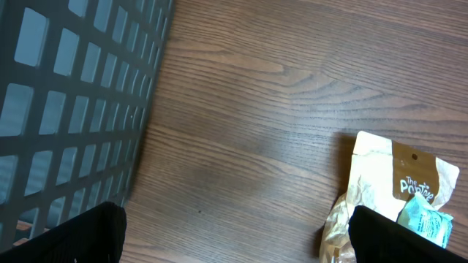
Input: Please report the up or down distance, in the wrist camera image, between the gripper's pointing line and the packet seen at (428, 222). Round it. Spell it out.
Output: down eleven centimetres
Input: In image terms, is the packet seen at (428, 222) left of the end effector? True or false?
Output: false
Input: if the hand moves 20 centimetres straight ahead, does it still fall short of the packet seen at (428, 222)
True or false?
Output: false
